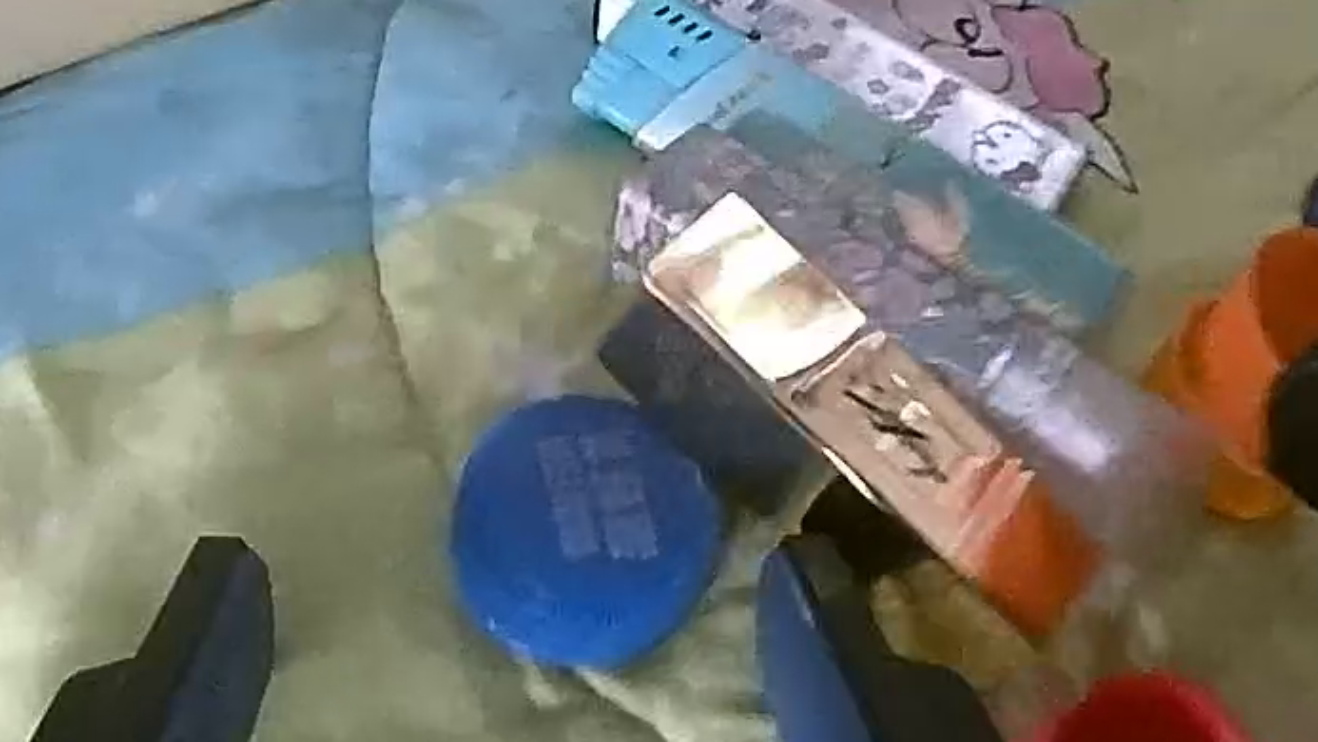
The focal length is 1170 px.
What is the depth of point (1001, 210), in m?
0.143
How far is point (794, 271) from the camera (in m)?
0.130
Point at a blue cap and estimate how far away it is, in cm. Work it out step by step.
Location: (581, 531)
Endpoints: (453, 508), (716, 557)
Span in pixels = √((716 - 453)² + (557 - 508)²) = 268 px
True span ≈ 2.9 cm
Depth = focal length × true span / span in pixels = 1170 × 2.9 / 268 = 12.7 cm
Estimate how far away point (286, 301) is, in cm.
15.3
